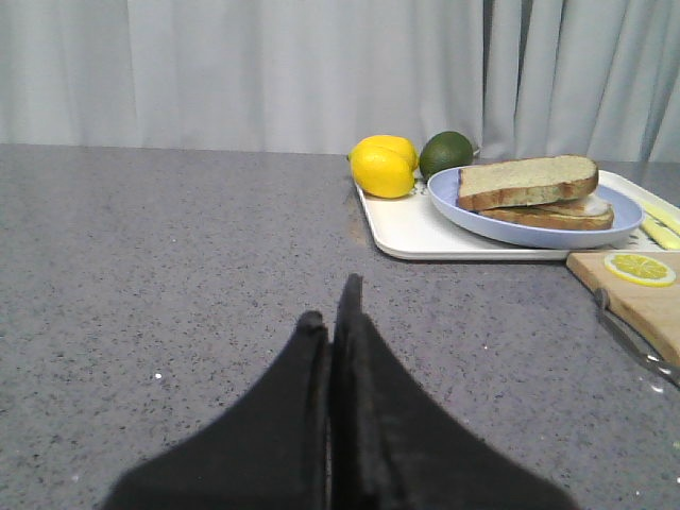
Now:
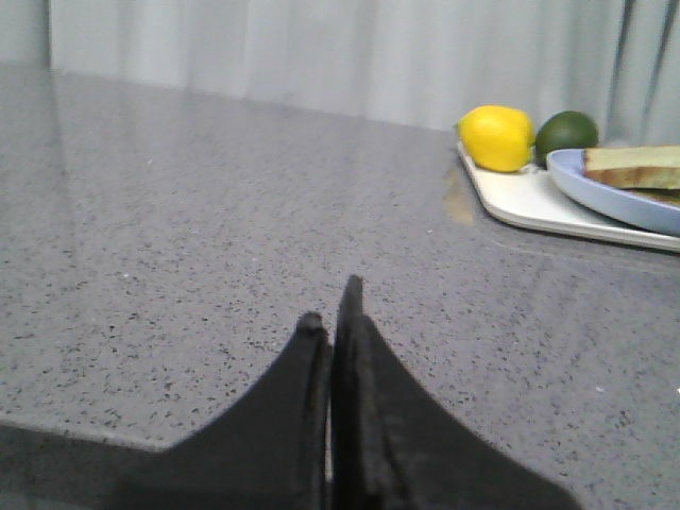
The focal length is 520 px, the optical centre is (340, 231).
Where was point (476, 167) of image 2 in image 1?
[368, 198]
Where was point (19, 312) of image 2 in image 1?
out of view
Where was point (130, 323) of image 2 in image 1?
[53, 445]
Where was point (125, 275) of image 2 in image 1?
[43, 392]
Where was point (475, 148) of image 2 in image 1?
[365, 182]
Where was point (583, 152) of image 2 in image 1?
[459, 172]
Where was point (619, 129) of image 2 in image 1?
[495, 134]
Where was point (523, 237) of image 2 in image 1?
[409, 270]
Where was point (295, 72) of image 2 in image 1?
[190, 116]
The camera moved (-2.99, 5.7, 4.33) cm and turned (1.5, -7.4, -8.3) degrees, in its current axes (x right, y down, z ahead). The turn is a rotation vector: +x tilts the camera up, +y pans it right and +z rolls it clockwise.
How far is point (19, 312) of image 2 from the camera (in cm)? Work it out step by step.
Match in image 1: out of view, so can't triangulate
Depth by eye ≈ 24.9 cm
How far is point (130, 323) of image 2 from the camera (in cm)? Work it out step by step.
Match in image 1: (53, 445)
Lens distortion: small
Corrected for the turn = (53, 445) rotated by (-1.5, 7.4, 8.3) degrees = (106, 410)
Parallax in y = 410 − 323 = 87 px
Pixels from centre = 410 − 231 = 179 px
Depth = (focal length × move down − pixels from centre × move ahead) / parallax = (520 × 5.7 − 179 × 4.33) / 87 = (2964 − 775.07) / 87 = 2188.93 / 87 = 25.2 cm
